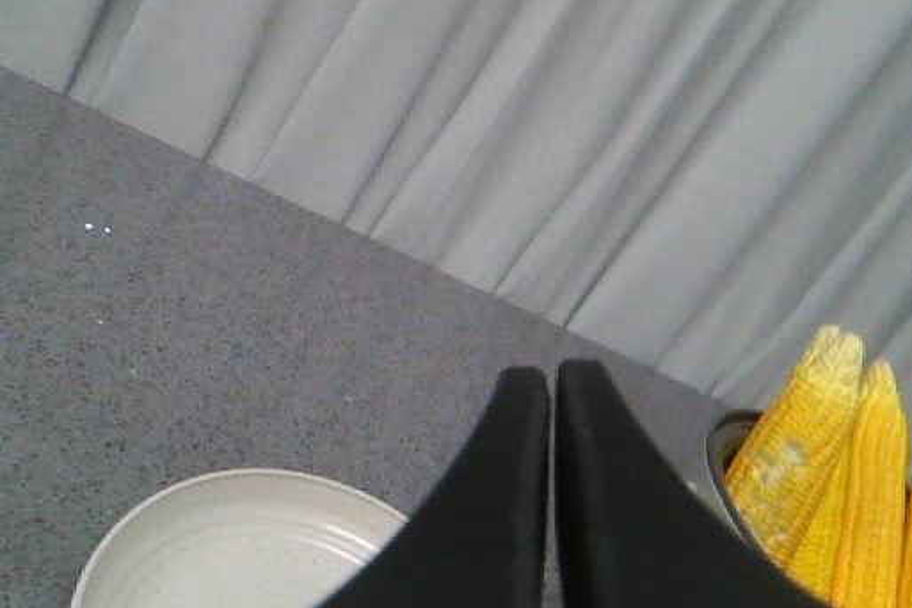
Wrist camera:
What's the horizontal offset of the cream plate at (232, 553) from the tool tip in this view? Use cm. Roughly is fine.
Left 14 cm.

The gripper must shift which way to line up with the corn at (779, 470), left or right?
Right.

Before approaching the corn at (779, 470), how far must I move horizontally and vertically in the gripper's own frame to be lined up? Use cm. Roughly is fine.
Right 12 cm, then down 23 cm.

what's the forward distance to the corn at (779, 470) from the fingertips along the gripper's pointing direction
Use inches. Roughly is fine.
About 11 in.

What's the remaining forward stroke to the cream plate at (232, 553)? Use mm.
About 219 mm.

